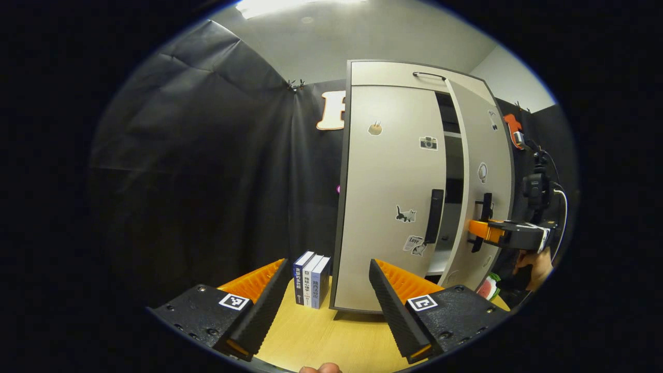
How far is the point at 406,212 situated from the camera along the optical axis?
368 mm

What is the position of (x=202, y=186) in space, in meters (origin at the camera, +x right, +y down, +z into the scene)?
(-0.394, -0.007, 0.397)

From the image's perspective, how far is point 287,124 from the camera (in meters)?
0.878

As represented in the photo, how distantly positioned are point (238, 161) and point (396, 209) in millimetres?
566

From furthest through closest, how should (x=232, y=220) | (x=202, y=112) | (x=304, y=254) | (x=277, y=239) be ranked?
(x=277, y=239)
(x=304, y=254)
(x=232, y=220)
(x=202, y=112)

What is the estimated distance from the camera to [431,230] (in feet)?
1.048

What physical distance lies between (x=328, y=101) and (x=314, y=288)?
1064mm

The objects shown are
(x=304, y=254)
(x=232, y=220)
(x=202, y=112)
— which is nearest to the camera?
(x=202, y=112)

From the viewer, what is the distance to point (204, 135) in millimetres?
370

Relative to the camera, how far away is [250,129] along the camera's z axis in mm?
587

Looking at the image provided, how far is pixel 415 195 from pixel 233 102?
0.682 metres

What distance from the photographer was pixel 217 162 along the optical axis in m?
0.448

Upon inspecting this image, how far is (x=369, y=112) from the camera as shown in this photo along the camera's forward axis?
1.276 feet

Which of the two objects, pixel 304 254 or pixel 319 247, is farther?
pixel 319 247

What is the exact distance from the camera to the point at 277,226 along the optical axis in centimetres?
83.2

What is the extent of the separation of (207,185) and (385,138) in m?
0.542

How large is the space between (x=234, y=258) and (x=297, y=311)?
0.373 metres

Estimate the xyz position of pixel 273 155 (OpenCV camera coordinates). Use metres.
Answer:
(-0.296, -0.194, 0.791)

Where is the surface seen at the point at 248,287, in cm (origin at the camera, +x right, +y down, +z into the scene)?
(-5.7, 7.8, 8.5)

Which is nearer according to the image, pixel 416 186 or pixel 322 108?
pixel 416 186

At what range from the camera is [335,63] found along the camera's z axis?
0.868 metres

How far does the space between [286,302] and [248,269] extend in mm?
248

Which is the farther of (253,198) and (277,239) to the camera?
(277,239)
